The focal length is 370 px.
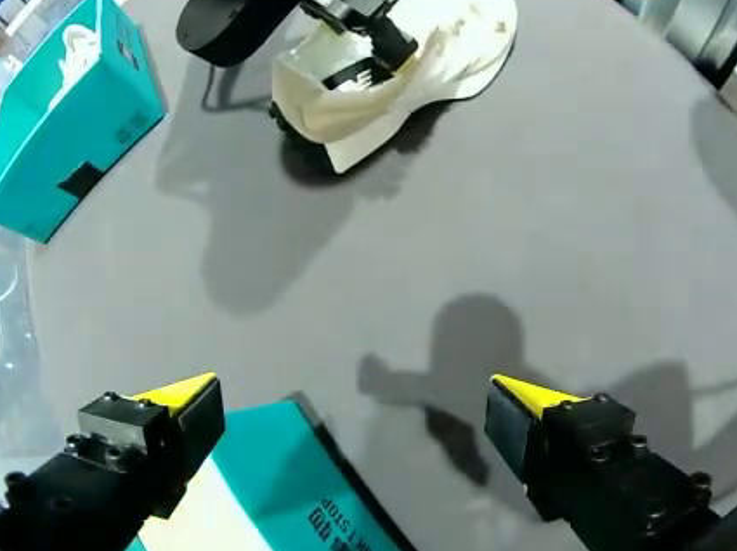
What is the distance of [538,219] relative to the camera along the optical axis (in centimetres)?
28.9

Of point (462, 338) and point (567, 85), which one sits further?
point (567, 85)

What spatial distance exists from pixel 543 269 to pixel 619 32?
1.157 ft

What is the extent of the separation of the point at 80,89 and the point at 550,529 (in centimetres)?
65.5

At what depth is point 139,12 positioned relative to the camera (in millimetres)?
533

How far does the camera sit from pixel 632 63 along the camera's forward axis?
11.69 inches

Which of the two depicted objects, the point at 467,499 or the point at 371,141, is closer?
the point at 467,499

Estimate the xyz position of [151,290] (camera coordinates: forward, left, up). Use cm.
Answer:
(35.0, 23.5, -1.9)

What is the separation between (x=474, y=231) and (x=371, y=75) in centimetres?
16.4

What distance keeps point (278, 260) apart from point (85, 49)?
370 millimetres

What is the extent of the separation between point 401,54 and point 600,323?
26.7cm

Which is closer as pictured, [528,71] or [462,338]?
[462,338]

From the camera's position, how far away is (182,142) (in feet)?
1.27

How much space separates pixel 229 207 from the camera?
351mm

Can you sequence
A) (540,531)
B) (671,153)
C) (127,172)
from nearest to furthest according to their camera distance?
(540,531), (671,153), (127,172)

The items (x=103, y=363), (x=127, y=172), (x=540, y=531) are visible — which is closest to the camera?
(x=540, y=531)

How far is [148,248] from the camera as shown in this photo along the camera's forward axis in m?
0.36

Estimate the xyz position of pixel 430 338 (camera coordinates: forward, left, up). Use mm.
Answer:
(287, -49, -51)

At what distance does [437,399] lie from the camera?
27.5cm

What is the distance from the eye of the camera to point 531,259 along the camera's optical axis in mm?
283

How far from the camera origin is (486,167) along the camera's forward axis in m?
0.31

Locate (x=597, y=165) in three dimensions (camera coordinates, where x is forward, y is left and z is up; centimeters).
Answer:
(28.6, -21.6, 10.0)

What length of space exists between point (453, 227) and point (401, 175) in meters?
0.07
